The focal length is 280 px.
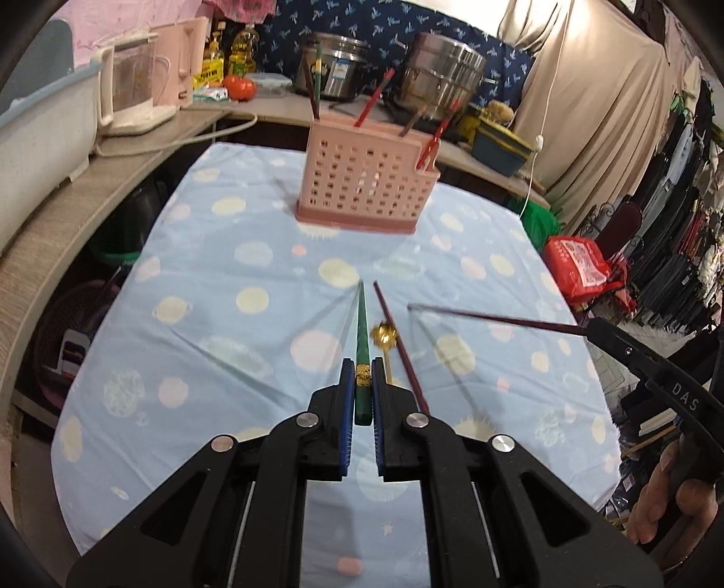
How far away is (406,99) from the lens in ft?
2.55

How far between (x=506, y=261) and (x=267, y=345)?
1.392 ft

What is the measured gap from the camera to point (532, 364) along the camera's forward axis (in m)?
0.31

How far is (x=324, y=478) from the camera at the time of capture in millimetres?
63

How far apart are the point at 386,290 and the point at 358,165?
0.16 meters

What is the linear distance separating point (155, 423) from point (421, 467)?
0.22 m

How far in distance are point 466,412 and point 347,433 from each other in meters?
0.22

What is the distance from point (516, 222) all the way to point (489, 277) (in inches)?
13.04

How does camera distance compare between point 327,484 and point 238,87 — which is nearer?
point 327,484

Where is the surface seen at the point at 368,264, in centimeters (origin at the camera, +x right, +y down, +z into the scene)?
(0.7, -3.7, 35.1)

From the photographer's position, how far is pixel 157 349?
204 mm

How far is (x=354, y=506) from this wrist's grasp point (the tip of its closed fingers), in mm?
138

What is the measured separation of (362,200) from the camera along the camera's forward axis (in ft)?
1.19

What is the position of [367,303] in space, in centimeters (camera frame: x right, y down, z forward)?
(0.6, 1.1, 31.0)

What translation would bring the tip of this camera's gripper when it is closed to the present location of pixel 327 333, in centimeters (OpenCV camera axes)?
(-3.4, 0.5, 14.1)

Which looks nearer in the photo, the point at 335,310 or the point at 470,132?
the point at 335,310

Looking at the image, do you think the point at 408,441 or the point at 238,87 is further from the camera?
the point at 238,87

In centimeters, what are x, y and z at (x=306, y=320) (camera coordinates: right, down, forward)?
(-5.6, 2.7, 27.4)

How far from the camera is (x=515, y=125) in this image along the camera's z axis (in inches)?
37.70

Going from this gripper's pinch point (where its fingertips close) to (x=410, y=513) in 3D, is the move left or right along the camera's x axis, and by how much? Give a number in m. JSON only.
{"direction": "right", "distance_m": 0.040}

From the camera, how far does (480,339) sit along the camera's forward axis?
12.52 inches

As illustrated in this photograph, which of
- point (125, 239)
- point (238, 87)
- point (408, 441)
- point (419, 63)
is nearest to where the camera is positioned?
point (408, 441)

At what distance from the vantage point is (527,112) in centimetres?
87.9

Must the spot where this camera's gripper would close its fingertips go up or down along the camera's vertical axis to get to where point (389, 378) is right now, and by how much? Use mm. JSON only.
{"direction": "down", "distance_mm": 46}

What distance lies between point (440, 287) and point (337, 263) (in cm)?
13.8

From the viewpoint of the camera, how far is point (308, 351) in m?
0.25

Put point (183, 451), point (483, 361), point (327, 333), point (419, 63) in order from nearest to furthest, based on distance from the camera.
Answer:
1. point (183, 451)
2. point (327, 333)
3. point (483, 361)
4. point (419, 63)
